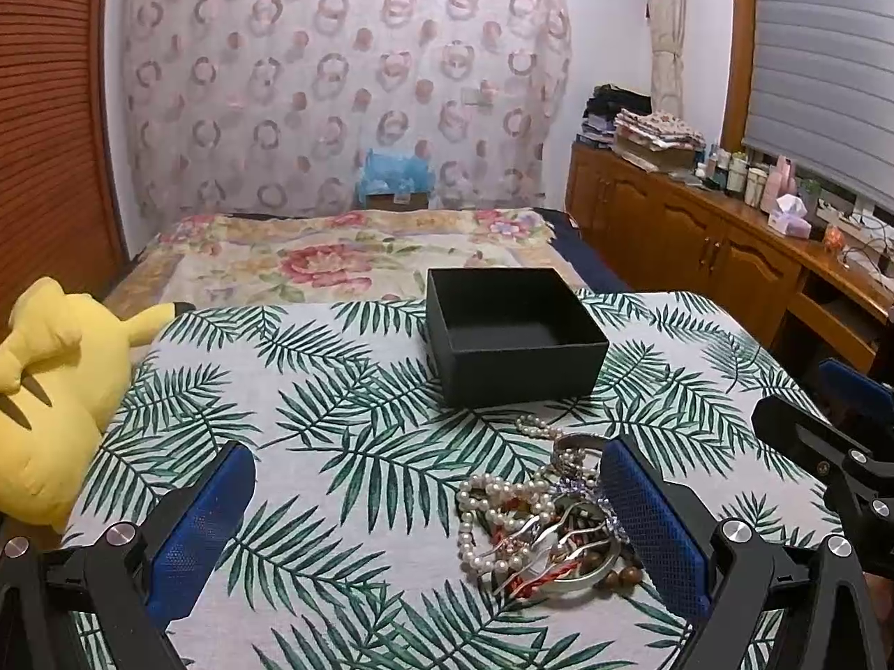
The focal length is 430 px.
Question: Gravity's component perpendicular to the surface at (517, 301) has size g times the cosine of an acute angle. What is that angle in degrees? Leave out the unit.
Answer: 76

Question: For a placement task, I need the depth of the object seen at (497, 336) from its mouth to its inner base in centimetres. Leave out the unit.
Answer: 5.4

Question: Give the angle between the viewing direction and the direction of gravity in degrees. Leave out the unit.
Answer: 55

